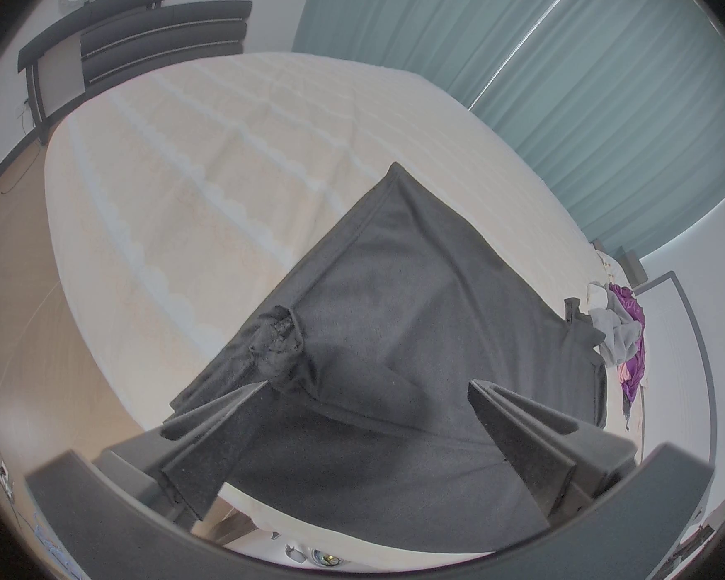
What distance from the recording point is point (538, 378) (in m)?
0.200

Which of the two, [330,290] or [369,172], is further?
[369,172]

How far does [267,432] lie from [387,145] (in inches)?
13.64

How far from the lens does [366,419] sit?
122 millimetres

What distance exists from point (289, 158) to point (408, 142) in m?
0.216

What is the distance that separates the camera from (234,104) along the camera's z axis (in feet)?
0.650

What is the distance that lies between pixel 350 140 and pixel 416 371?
10.78 inches

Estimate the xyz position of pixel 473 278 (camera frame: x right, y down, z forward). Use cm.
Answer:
(11.8, -1.1, 21.1)

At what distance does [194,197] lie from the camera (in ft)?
0.453

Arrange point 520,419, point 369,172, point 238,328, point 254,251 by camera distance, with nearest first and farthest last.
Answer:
1. point 520,419
2. point 238,328
3. point 254,251
4. point 369,172

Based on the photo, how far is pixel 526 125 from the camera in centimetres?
90.3

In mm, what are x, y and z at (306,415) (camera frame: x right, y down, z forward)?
(-32, 71, 111)

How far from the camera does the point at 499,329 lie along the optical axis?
0.200 metres

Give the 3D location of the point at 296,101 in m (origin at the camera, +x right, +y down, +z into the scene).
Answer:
(-0.101, -0.279, 0.246)

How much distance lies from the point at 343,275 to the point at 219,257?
0.297ft

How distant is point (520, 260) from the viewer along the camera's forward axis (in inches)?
11.50

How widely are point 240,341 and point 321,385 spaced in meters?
0.054

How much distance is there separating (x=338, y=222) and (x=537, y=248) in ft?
1.355

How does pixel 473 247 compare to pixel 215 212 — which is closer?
pixel 215 212

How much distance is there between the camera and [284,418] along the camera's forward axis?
0.347ft

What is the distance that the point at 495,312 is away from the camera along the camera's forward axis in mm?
208

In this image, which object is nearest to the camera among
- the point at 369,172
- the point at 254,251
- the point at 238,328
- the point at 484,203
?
the point at 238,328
